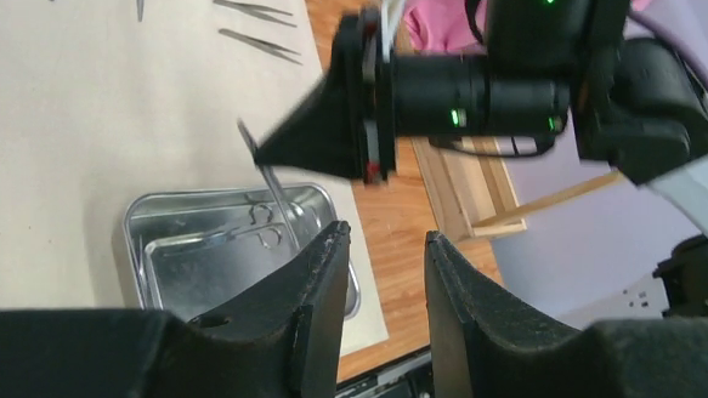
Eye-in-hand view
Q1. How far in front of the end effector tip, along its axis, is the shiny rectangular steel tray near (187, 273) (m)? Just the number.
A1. 0.132

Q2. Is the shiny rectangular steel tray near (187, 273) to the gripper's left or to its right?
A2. left

